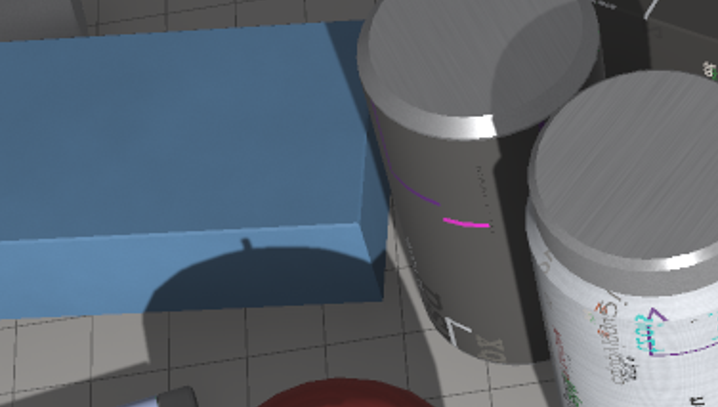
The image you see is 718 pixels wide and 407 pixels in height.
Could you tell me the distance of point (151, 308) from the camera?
661 millimetres

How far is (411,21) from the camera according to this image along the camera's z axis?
0.554 metres

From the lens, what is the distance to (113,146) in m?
0.651

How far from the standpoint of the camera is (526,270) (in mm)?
581

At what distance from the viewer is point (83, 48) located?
0.678 m

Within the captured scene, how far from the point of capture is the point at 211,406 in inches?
25.15

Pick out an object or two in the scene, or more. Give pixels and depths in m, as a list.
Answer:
- can (474, 130): 0.531 m

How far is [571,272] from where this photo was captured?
491 millimetres

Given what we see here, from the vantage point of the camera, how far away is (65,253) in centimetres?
63.8
